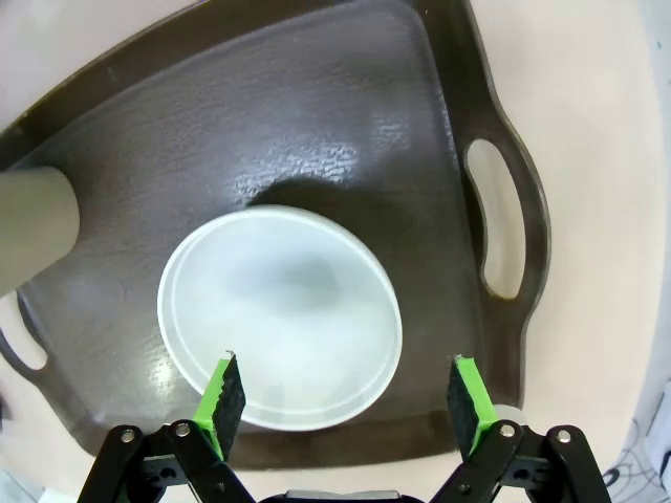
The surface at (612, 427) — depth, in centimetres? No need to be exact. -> roughly 22 centimetres
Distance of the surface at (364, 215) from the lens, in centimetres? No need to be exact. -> roughly 20 centimetres
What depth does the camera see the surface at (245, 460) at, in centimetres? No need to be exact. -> roughly 29 centimetres
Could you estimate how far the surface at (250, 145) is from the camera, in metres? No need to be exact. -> roughly 0.19 metres
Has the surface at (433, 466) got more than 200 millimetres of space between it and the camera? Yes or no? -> yes
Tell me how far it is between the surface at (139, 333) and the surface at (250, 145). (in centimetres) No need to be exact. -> roughly 17 centimetres
